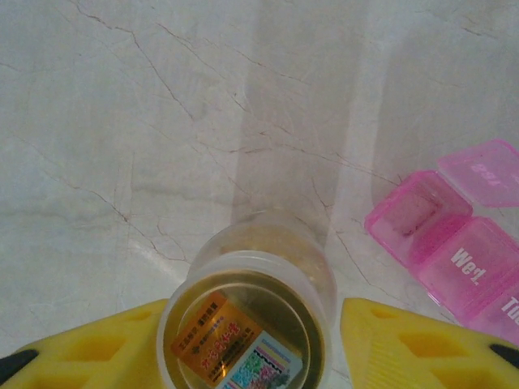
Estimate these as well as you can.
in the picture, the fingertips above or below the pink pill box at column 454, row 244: below
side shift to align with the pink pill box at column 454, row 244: right 3 in
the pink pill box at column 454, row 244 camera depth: 5 in
